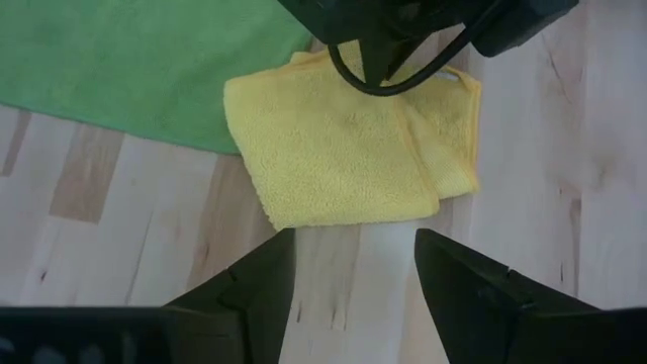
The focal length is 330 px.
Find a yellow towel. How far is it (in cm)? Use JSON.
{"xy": [358, 157], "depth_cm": 27.5}
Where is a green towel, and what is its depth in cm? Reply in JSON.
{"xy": [119, 65], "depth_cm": 29.8}
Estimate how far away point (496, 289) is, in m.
0.065
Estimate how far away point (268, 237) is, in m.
0.269
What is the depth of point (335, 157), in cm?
27.2
